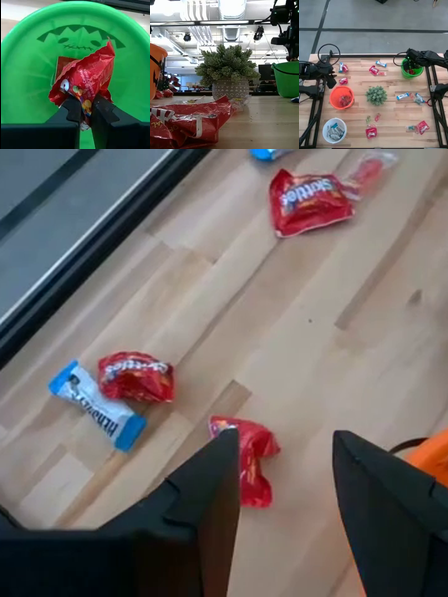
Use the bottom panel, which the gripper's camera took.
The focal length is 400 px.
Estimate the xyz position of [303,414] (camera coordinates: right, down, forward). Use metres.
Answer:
(0.068, 0.036, 0.342)

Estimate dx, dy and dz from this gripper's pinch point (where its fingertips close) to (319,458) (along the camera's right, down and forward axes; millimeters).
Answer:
(61, 50, 220)

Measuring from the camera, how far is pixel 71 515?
339mm

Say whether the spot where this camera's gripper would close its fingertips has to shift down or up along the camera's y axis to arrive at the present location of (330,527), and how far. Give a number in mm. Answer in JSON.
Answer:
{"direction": "down", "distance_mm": 102}

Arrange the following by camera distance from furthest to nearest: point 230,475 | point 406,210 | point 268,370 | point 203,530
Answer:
1. point 406,210
2. point 268,370
3. point 230,475
4. point 203,530

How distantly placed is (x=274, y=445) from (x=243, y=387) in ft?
0.20

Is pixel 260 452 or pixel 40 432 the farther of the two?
pixel 40 432

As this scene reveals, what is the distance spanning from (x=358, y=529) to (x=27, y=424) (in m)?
0.35

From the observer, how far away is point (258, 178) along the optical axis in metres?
0.43

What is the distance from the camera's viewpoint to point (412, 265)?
37.6 centimetres

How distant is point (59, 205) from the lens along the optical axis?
1.57 metres

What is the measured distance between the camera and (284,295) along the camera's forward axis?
382mm

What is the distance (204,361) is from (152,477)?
0.11 m

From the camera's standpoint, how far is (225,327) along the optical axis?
37.8cm

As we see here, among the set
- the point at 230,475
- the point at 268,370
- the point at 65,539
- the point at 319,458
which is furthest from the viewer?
the point at 268,370

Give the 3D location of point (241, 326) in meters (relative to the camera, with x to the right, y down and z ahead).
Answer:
(0.017, -0.043, 0.376)

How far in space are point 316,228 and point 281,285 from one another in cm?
7.3

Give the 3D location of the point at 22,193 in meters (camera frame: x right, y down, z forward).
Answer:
(-0.779, -0.700, 1.617)

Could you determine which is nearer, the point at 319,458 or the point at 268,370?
the point at 319,458

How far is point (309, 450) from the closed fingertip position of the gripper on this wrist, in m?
0.23

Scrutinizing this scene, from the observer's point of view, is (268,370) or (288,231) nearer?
(268,370)

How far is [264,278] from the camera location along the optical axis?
390mm

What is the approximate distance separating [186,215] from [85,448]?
0.832 feet

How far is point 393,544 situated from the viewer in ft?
0.23

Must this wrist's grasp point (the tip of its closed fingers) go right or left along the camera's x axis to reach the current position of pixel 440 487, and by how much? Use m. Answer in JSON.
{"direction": "right", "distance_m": 0.021}

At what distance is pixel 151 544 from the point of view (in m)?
0.04

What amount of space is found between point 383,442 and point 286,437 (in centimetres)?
8.0
